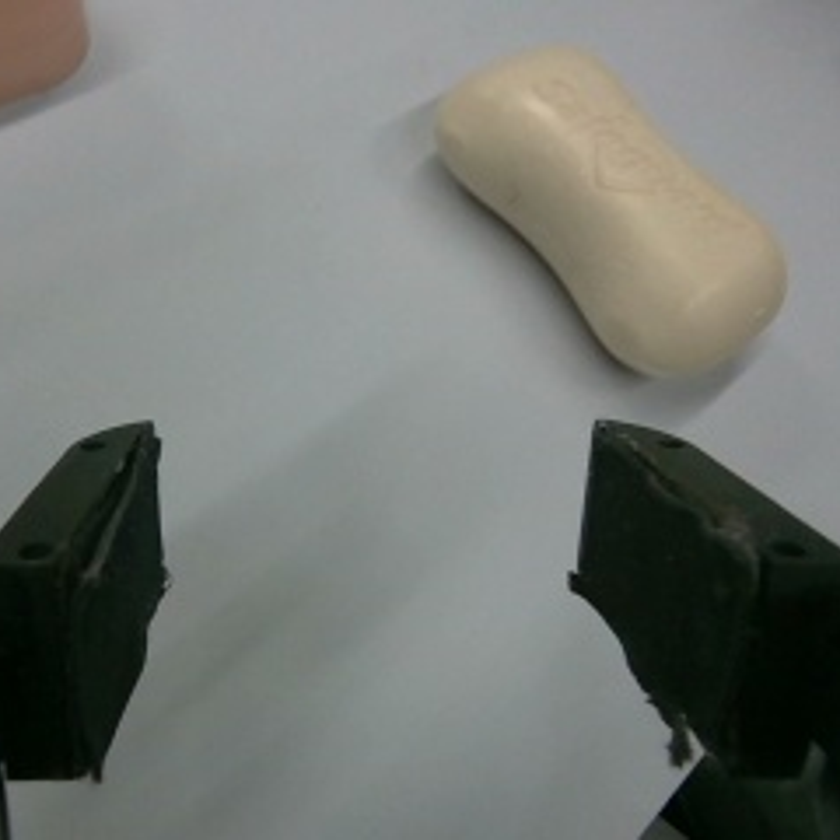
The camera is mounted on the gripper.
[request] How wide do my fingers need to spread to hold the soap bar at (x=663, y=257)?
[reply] Approx. 4.1 centimetres
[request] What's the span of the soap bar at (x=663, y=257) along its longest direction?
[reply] Approx. 9.2 centimetres
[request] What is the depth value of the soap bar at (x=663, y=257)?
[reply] Approx. 16.9 centimetres
